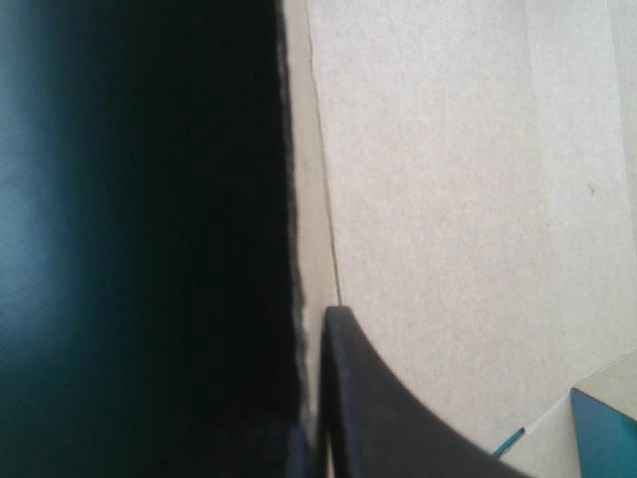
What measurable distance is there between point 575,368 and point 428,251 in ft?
0.49

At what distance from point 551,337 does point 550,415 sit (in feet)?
0.13

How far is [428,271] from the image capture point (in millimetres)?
192

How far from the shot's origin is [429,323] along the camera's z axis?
19.1 centimetres

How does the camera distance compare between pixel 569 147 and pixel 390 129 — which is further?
pixel 569 147

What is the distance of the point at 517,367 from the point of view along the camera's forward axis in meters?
0.23

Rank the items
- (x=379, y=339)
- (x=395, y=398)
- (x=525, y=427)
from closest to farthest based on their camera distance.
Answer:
(x=395, y=398), (x=379, y=339), (x=525, y=427)

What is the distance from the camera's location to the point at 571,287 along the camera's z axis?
0.906ft

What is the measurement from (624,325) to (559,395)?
0.326 ft

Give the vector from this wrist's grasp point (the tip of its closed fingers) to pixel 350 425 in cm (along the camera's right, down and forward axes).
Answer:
(0.4, -0.1, -5.0)

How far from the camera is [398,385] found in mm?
82

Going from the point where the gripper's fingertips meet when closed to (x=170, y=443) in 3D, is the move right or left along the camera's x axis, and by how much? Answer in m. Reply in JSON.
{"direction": "left", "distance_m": 0.037}

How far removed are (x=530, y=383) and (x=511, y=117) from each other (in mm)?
130

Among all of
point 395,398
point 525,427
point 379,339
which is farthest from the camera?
point 525,427

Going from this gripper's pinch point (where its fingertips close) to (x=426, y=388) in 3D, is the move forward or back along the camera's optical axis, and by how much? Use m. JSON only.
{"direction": "forward", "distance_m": 0.068}

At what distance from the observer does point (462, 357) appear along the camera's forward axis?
20.4 centimetres

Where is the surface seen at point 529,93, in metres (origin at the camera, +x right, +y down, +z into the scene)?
(0.108, -0.061, 0.250)

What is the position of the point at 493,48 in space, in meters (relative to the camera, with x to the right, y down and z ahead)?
(0.082, -0.077, 0.229)

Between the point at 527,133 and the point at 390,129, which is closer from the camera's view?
the point at 390,129

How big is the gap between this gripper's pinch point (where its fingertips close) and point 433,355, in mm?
88

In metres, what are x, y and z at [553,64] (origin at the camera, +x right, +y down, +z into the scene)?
(0.130, -0.082, 0.270)

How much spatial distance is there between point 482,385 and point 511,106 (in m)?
0.13

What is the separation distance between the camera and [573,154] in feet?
0.93

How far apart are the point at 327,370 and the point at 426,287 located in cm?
10.1

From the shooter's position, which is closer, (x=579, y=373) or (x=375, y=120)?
(x=375, y=120)

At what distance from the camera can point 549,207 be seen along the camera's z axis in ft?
0.86

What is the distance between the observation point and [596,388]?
27.3 cm
